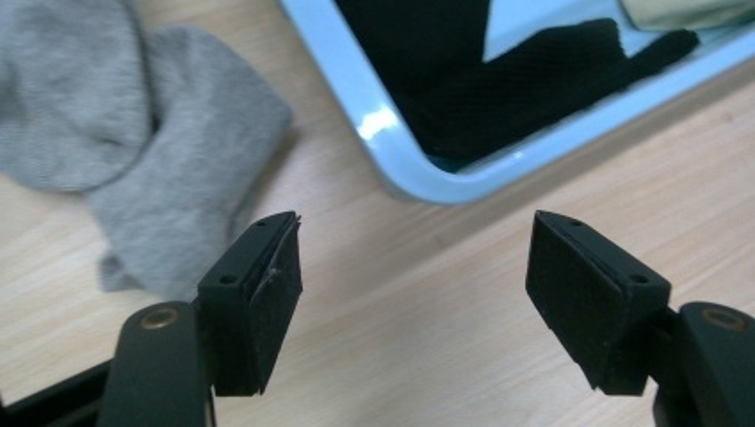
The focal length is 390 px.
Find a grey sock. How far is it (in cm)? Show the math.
Pixel: (171, 209)
Opposite edges: (137, 285), (230, 52)
Size in pixels = sqrt((230 - 137)**2 + (285 - 52)**2) = 251 px
Physical size ~ 8.7 cm
Depth = focal length * physical size / size in pixels = 390 * 8.7 / 251 = 13.5 cm
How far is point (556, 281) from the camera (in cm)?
8.8
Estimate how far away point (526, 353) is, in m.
0.18
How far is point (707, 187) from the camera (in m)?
0.20
